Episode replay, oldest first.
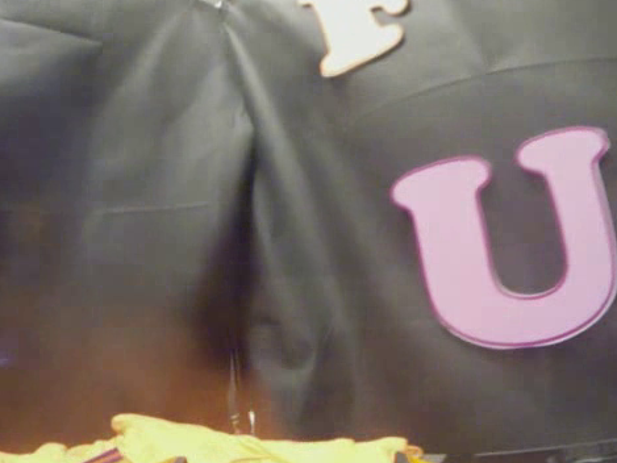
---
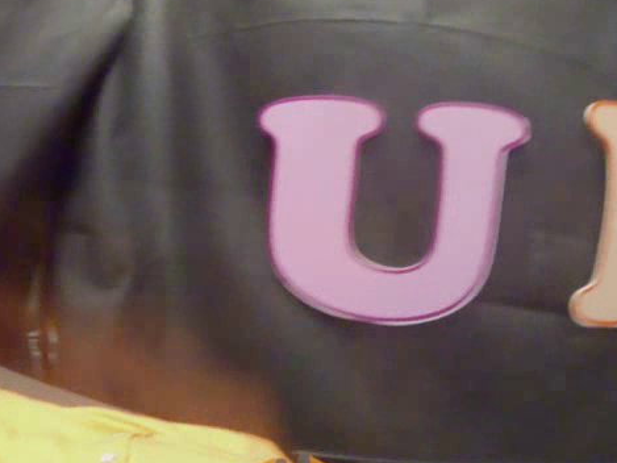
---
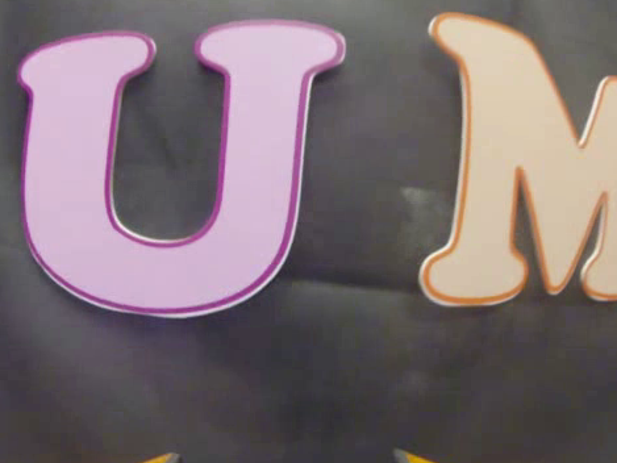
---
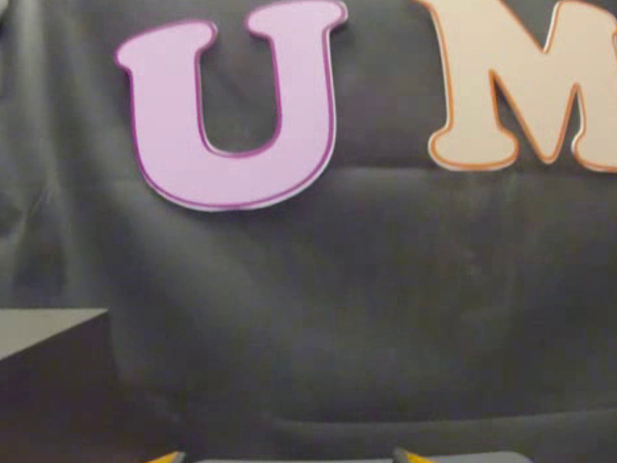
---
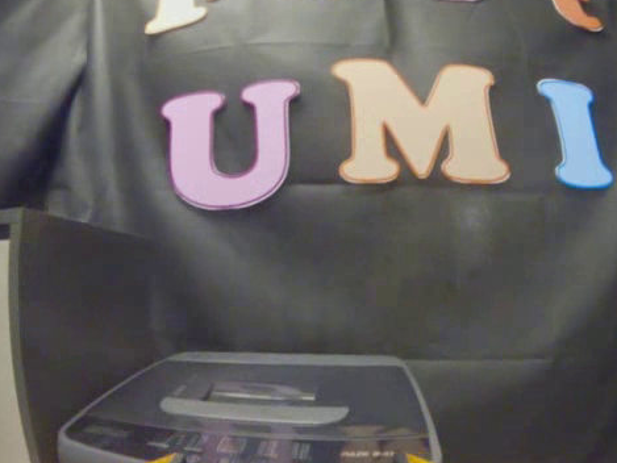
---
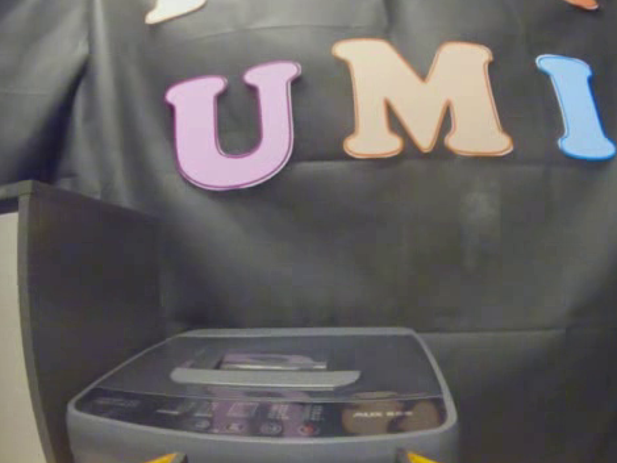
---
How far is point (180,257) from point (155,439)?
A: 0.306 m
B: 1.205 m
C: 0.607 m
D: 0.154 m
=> C
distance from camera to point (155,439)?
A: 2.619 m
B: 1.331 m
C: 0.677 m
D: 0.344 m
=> D
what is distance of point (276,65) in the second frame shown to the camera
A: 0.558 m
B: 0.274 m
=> A
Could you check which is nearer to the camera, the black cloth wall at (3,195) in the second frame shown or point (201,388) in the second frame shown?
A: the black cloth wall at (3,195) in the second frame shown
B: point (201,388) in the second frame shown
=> A
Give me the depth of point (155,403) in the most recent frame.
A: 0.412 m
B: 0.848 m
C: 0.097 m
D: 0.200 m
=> A
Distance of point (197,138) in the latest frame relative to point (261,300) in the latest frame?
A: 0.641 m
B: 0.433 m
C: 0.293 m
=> B
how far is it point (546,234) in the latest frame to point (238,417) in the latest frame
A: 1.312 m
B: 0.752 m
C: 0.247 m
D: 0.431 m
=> B
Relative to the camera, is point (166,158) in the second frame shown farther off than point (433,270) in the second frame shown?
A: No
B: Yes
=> B
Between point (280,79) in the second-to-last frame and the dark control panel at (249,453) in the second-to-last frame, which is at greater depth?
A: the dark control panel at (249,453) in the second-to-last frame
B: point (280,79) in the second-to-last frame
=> B
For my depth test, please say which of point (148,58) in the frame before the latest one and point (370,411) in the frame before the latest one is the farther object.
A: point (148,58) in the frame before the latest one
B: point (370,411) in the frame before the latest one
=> A
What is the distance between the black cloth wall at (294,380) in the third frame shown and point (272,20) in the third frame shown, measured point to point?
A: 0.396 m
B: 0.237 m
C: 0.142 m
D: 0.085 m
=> A
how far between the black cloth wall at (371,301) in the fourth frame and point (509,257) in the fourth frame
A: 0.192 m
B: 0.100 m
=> A
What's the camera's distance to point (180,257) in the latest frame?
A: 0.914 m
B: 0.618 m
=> A
